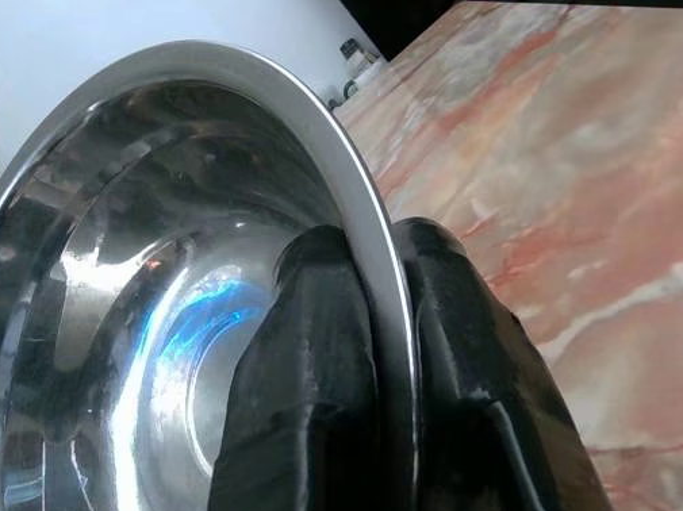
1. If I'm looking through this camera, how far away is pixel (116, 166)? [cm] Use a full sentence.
Pixel (116, 166) sits 13.8cm from the camera.
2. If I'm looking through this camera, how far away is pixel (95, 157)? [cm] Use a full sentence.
Pixel (95, 157) sits 13.5cm from the camera.
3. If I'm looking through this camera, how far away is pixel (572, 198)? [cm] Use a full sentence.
Pixel (572, 198) sits 28.5cm from the camera.
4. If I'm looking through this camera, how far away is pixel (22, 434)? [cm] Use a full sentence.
Pixel (22, 434) sits 14.6cm from the camera.
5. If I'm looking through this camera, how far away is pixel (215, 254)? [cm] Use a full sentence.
Pixel (215, 254) sits 14.8cm from the camera.
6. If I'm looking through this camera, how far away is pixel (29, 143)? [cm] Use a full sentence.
Pixel (29, 143) sits 13.6cm from the camera.
